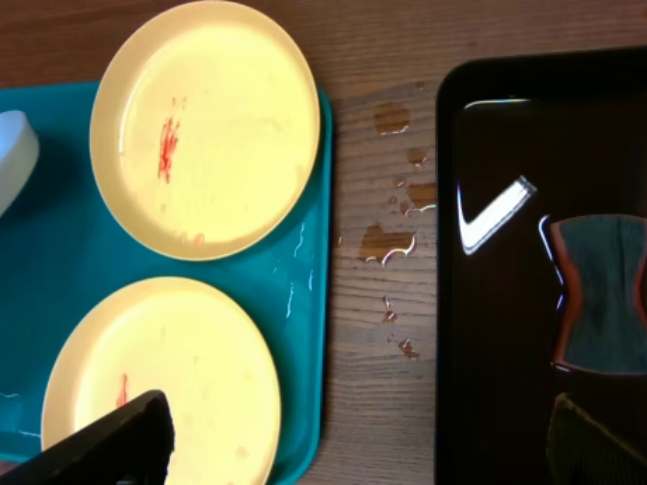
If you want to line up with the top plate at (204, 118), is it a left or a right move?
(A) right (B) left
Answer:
(B)
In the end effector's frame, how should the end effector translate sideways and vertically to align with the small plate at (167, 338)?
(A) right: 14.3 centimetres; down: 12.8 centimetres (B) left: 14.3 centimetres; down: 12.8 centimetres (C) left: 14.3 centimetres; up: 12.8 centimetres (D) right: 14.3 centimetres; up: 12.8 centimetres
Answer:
(B)
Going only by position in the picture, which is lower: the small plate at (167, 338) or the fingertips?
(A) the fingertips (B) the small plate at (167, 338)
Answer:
(A)
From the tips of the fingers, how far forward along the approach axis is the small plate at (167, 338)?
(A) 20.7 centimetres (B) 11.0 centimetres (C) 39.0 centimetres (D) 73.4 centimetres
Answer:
(A)
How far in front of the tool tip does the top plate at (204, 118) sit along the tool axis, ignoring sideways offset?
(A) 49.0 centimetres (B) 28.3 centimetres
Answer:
(B)
